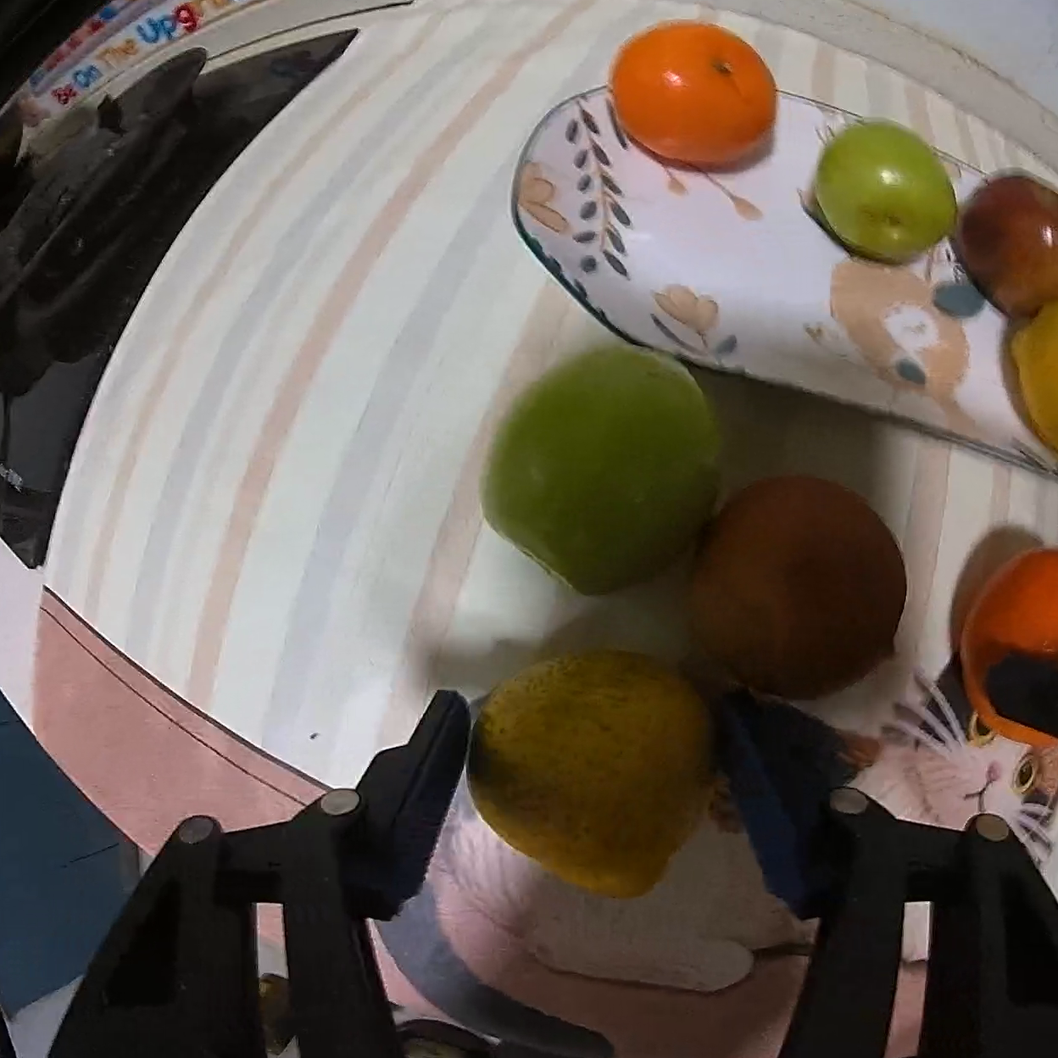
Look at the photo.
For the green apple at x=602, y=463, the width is 0.049 m.
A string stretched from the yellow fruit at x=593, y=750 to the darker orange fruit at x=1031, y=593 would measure 0.127 m.
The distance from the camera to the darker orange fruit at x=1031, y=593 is 0.107 m.
